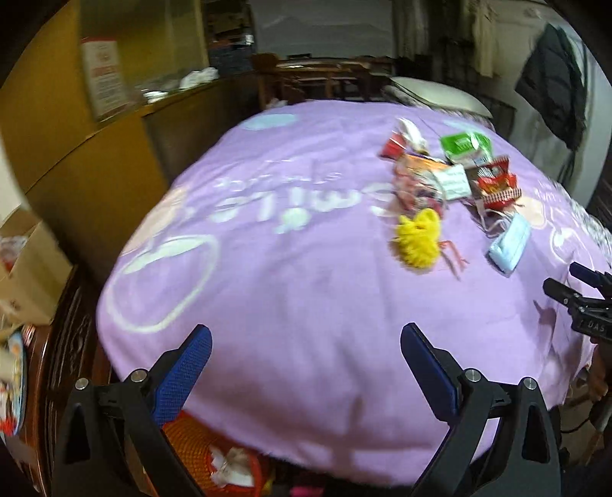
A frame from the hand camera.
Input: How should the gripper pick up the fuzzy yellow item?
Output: Close the jaws gently around its middle and lift it straight up, since it looks soft.
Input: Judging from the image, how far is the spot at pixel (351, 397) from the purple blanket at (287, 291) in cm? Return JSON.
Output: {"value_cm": 10.3}
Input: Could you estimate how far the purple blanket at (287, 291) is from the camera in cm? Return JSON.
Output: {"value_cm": 20.2}
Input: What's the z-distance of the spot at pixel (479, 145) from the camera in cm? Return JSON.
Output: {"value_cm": 24.0}
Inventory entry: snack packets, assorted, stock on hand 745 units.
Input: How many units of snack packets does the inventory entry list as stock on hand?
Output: 745 units
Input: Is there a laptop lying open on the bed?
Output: No, there is no laptop on the bed.
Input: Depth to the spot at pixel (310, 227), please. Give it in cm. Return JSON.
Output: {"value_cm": 25.1}
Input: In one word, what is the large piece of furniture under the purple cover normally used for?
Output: Sleeping
